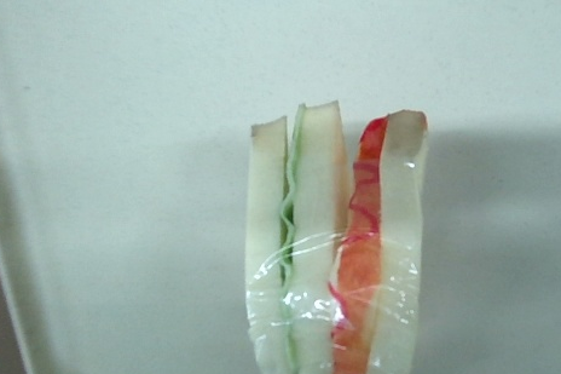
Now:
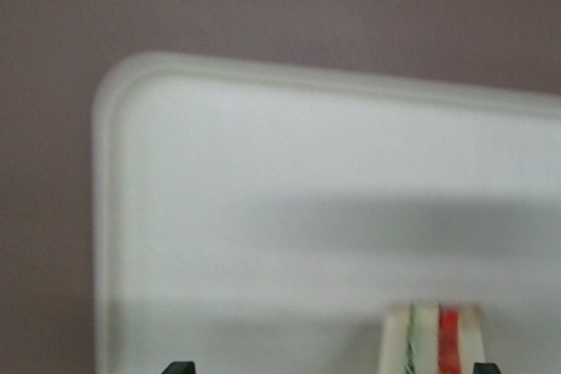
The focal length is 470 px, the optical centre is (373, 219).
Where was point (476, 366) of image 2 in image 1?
on the gripper
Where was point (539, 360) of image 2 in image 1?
[515, 184]
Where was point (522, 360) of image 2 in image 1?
[495, 186]
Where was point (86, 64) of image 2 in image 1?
out of view
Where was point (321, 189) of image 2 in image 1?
out of view
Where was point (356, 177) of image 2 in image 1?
out of view
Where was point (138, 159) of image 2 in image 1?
out of view
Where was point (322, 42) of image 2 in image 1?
out of view
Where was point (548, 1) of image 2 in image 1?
out of view
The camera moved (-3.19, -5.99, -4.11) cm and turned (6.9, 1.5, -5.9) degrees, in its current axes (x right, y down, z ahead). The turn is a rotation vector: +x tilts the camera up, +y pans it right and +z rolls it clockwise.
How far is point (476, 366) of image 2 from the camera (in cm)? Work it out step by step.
Match in image 1: it moves with the camera, so can't triangulate
Depth ≈ 14.3 cm
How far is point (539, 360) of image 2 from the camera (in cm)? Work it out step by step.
Match in image 1: (515, 184)
Lens distortion: small
Without the rotation = (515, 184) rotated by (-6.9, -1.5, 5.9) degrees = (502, 255)
Shift in y = 255 − 360 = -105 px
Pixels from centre = 255 − 219 = 36 px
Depth = (focal length × move down − pixels from centre × move ahead) / shift = (470 × (-5.99) − 36 × (-4.11)) / (-105) = (-2815.3 − (-147.96)) / (-105) = -2667.34 / (-105) = 25.4 cm
